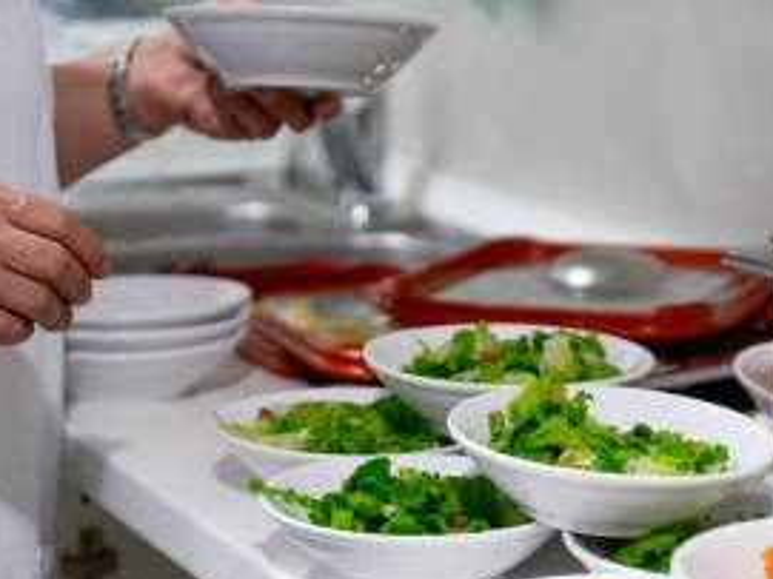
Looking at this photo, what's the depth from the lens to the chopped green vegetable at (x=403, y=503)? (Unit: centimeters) 135.5
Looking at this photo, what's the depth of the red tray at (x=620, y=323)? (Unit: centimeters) 168.6
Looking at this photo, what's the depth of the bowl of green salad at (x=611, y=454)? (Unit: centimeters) 132.0
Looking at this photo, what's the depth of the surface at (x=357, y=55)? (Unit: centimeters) 161.3
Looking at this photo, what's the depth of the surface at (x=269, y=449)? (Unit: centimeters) 148.4
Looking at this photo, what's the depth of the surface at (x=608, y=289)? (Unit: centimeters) 178.2
